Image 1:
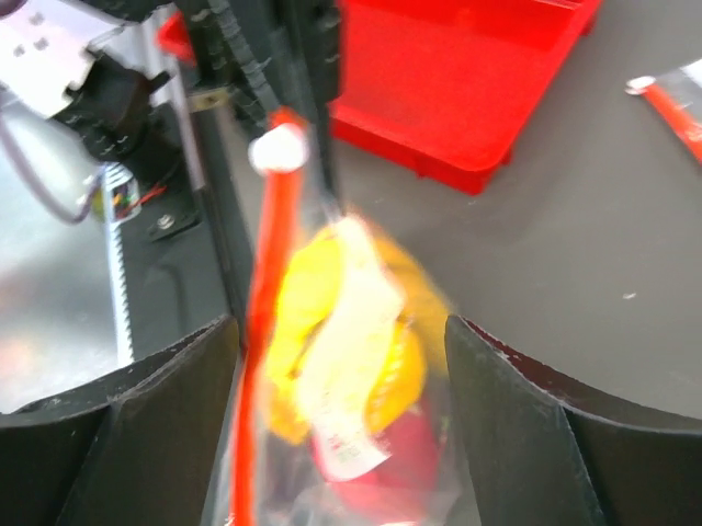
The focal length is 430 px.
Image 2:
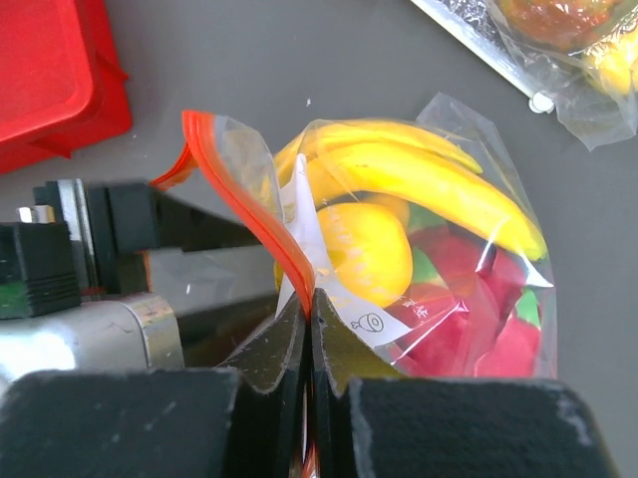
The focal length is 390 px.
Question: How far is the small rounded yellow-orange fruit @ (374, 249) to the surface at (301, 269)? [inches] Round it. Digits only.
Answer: 4

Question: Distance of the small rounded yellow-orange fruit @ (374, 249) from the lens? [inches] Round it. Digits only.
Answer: 8

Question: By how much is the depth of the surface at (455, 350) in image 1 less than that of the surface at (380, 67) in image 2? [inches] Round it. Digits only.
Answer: 7

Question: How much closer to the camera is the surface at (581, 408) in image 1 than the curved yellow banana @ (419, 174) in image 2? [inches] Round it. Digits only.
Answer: 5

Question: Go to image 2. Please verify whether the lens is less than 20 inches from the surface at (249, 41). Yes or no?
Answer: Yes

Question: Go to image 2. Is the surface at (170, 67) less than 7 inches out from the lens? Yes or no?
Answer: No

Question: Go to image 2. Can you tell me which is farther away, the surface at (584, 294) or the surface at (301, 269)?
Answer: surface at (584, 294)

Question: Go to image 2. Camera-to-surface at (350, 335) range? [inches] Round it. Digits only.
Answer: 4

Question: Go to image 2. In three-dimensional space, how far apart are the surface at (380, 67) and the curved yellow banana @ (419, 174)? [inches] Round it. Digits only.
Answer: 6

